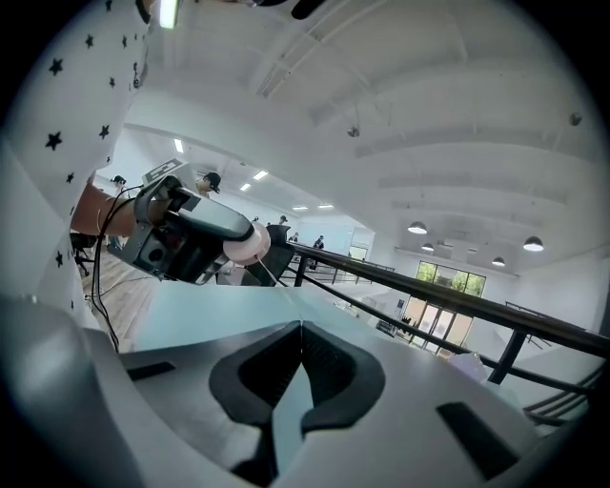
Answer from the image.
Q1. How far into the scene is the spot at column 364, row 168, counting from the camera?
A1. 3.67 metres.

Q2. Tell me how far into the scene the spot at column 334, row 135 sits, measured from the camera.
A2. 2.75 metres.

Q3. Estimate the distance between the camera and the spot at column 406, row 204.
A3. 4.59 metres.

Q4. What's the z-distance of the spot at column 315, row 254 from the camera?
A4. 1.12 metres.

